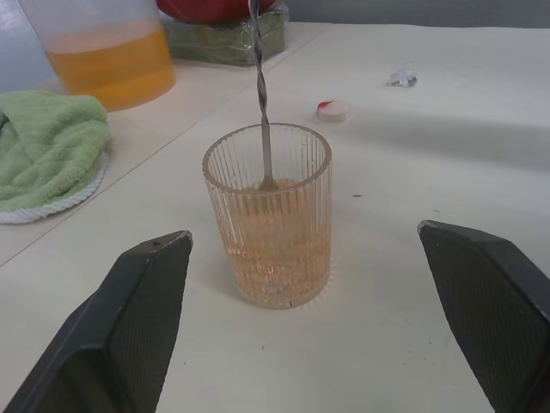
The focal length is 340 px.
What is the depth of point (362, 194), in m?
0.28
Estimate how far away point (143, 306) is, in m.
0.07
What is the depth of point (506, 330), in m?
0.07
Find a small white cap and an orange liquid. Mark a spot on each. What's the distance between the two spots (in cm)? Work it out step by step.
Small white cap: at (331, 111), depth ≈ 38.4 cm
Orange liquid: at (119, 64), depth ≈ 43.9 cm
Gap in the image plane ≈ 27.7 cm
Depth gap = 43.9 - 38.4 = 5.5 cm
Straight-line distance = sqrt(gap in the image plane^2 + depth gap^2) = sqrt(27.7^2 + 5.5^2) = 28.2 cm
